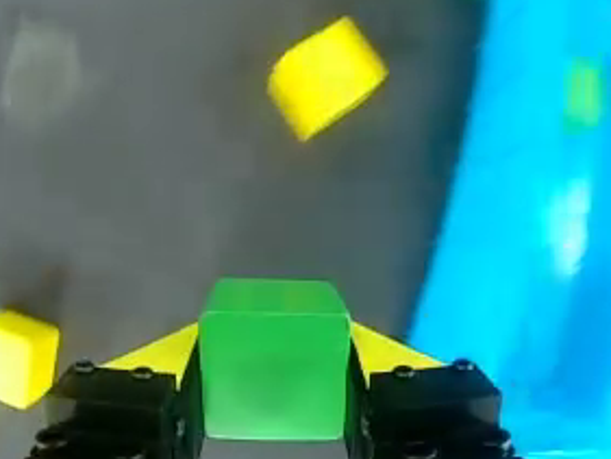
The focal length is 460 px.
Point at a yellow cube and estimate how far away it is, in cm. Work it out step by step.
Position in the image: (331, 70)
Edges: (301, 41), (348, 112)
Size in pixels = sqrt((348 - 301)^2 + (112 - 41)^2) = 85 px
True size ≈ 3.3 cm
Depth = focal length * true size / size in pixels = 460 * 3.3 / 85 = 17.9 cm
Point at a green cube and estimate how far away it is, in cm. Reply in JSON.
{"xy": [272, 336], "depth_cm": 9.9}
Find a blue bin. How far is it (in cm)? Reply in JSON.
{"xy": [588, 264], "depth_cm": 20.3}
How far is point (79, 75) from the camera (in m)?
0.191
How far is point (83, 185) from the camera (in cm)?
18.4
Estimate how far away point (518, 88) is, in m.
0.163
